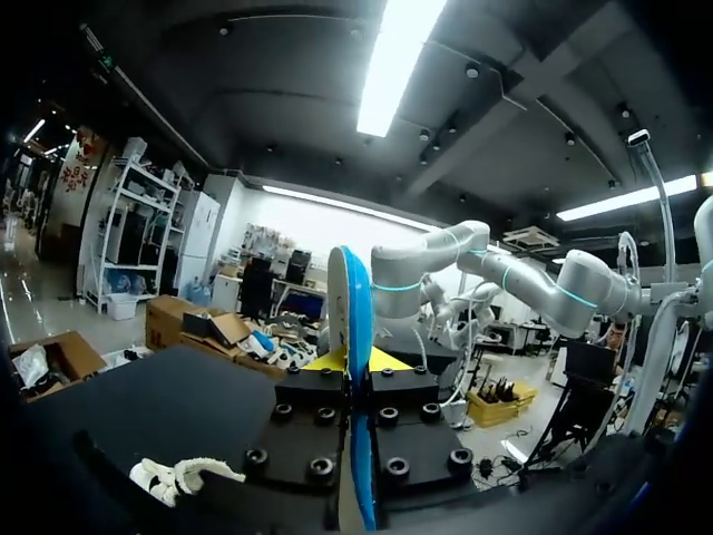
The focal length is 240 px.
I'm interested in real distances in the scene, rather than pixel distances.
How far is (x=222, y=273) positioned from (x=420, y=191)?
3911mm

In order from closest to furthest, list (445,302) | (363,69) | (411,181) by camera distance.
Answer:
(445,302)
(363,69)
(411,181)

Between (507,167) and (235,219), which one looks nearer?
(507,167)

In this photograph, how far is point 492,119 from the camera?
1.842 metres

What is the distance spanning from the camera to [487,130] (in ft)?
6.730

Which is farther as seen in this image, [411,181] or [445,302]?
[411,181]

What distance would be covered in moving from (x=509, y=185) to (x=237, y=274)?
516.5 centimetres

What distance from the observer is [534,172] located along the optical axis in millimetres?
2819

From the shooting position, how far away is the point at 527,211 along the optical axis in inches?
159.88

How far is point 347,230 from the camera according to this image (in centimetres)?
489.8

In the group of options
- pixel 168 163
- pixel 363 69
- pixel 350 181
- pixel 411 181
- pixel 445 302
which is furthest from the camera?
pixel 350 181

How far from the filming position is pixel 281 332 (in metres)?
1.425

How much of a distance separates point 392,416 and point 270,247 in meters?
5.007

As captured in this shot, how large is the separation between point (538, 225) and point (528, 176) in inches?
55.52

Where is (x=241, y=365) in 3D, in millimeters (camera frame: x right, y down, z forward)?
(-677, 597, 1142)

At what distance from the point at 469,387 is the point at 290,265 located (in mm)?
3703

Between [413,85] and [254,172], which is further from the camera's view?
[254,172]

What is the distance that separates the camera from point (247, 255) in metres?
4.516

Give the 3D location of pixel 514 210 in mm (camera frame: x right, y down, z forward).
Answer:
(3395, -1122, 4260)

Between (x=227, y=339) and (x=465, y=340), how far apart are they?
173.3cm

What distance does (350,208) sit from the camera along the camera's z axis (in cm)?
491.8

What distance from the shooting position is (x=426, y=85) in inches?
80.04

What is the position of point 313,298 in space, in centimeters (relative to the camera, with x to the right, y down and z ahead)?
(-85.8, 69.8, 439.1)
